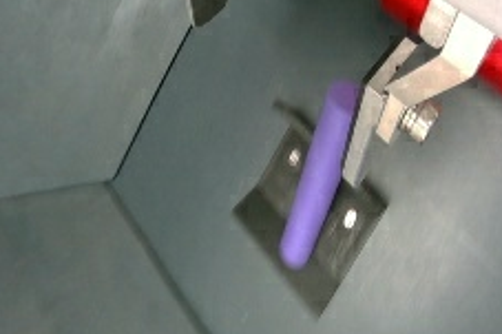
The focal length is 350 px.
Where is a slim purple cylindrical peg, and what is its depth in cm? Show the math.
Pixel: (321, 175)
Opposite edges: (303, 169), (339, 180)
Apparent size = √((339 - 303)² + (180 - 169)²) = 38 px
True size ≈ 3.1 cm
Depth = focal length · true size / apparent size = 350 · 3.1 / 38 = 28.6 cm
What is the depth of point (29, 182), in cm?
46.1
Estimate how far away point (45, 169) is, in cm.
46.0
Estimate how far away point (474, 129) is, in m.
0.320
